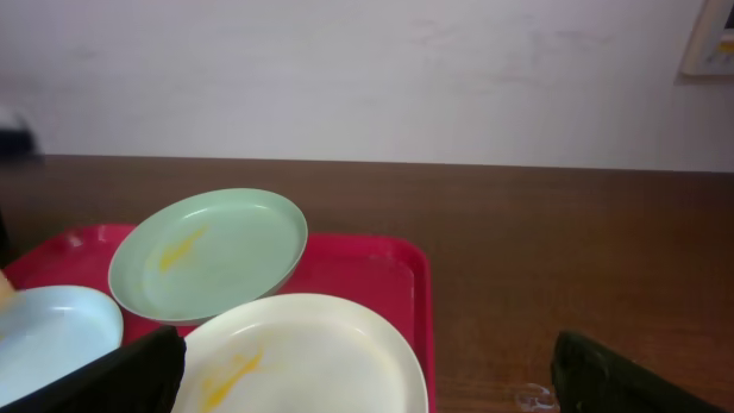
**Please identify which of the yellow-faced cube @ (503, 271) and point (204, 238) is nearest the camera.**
not found

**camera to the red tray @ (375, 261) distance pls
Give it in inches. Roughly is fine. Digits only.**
16

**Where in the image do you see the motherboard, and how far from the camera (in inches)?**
no motherboard in view

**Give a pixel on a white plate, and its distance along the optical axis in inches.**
(300, 358), 11 inches

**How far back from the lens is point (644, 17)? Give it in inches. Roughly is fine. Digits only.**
20

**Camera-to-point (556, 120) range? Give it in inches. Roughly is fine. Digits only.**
23

